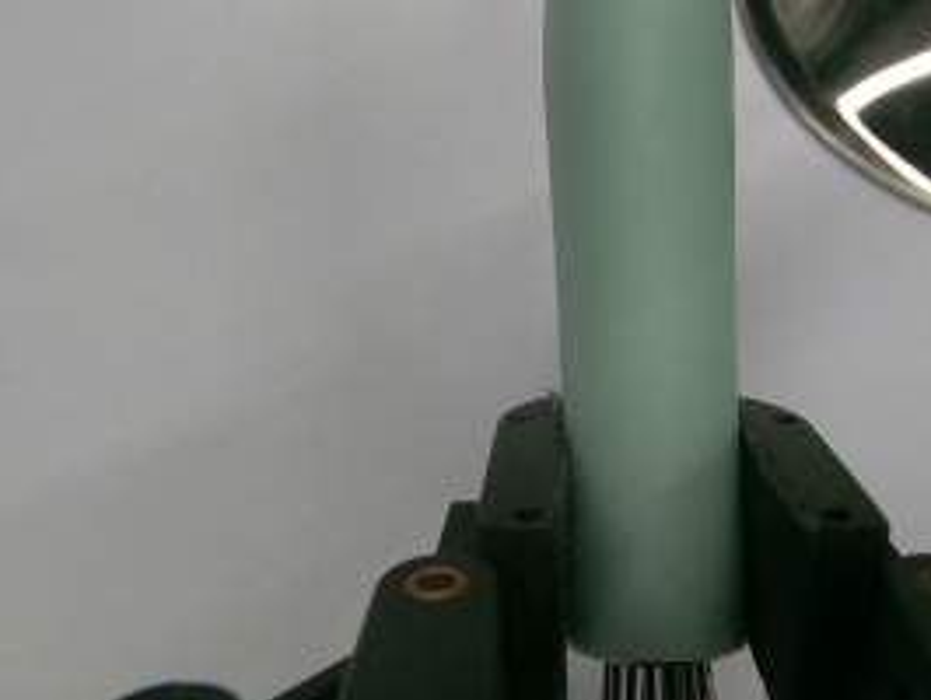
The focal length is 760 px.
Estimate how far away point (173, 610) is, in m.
0.14
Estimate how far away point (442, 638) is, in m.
0.07
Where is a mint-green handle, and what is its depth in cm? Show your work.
Position in the image: (635, 50)
Opposite edges: (562, 332), (734, 328)
Size in pixels = sqrt((734 - 562)^2 + (332 - 328)^2) = 172 px
Real size: about 2.0 cm
Distance from the camera = focal length * real size / size in pixels = 760 * 2.0 / 172 = 8.8 cm
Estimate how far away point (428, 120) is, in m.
0.19
